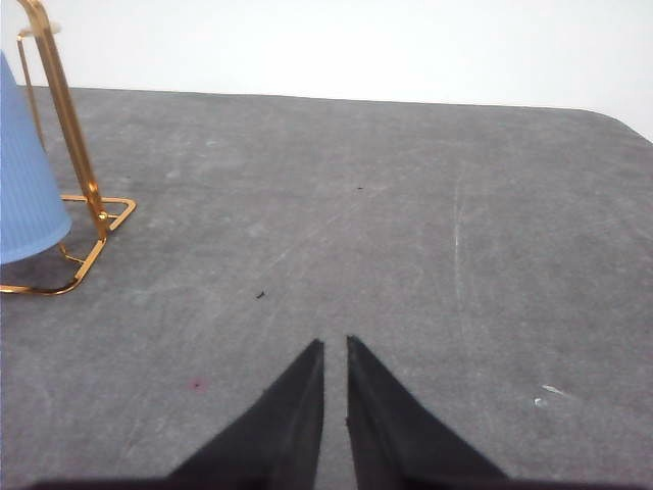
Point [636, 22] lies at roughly 61.9 centimeters from the camera.
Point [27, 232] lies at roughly 27.0 centimeters from the camera.
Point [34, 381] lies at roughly 24.8 centimeters from the camera.
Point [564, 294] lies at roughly 32.7 centimeters from the camera.
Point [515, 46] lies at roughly 64.2 centimeters from the camera.
